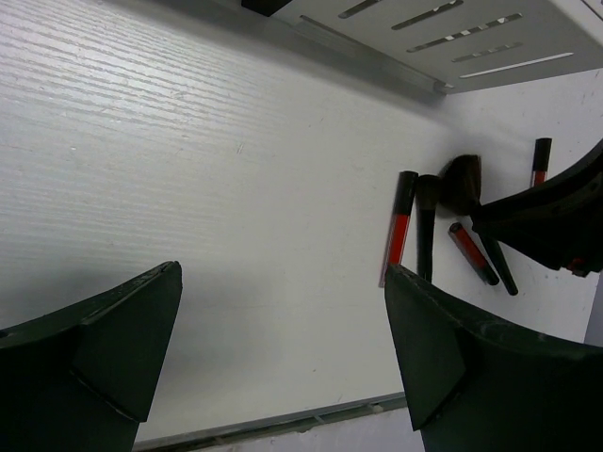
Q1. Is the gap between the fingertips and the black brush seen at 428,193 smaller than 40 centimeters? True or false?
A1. True

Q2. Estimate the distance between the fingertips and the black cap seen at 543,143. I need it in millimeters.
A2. Approximately 426 millimeters

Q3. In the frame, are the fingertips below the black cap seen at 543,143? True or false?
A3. True

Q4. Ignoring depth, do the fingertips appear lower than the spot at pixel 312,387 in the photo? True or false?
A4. False

